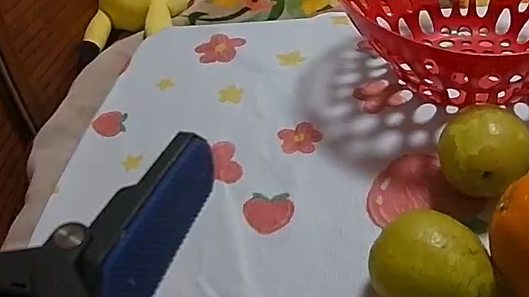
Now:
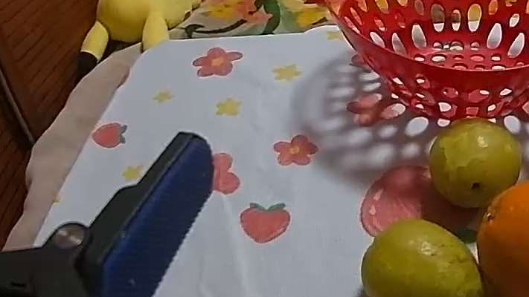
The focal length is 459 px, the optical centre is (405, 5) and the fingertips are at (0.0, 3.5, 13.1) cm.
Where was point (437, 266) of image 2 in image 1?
[447, 259]
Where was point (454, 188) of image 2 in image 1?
[464, 177]
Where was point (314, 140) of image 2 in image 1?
[319, 128]
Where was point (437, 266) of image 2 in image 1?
[447, 258]
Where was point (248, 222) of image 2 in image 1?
[250, 212]
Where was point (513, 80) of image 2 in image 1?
[523, 66]
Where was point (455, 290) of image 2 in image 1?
[466, 284]
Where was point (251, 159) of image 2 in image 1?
[254, 147]
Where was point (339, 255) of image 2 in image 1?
[344, 247]
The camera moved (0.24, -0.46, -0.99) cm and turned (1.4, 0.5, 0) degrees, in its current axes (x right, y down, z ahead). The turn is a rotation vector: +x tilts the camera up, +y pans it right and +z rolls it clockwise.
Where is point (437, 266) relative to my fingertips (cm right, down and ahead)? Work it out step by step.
Match in image 1: (447, 259)
Lens distortion: too large to triangulate
Depth by eye ≈ 19.8 cm
Right of the camera ≈ 1.6 cm
Down from the camera ≈ 12.8 cm
Offset = (right, down, depth) − fingertips = (1.6, 12.8, 19.8) − (0.0, 3.5, 13.1) = (1.6, 9.3, 6.7) cm
Between the fingers? no
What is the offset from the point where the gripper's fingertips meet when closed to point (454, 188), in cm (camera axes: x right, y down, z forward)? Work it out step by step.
Match in image 1: (464, 177)
Lens distortion: too large to triangulate
Depth by eye ≈ 26.9 cm
Right of the camera ≈ 3.1 cm
Down from the camera ≈ 11.5 cm
Offset = (right, down, depth) − fingertips = (3.1, 11.5, 26.9) − (0.0, 3.5, 13.1) = (3.1, 8.0, 13.8) cm
Between the fingers? no
